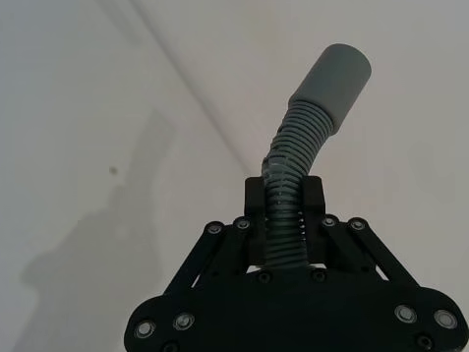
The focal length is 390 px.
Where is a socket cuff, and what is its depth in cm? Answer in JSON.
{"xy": [338, 85], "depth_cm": 18.0}
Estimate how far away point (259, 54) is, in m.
0.428
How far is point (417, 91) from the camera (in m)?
0.370
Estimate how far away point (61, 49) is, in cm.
27.3
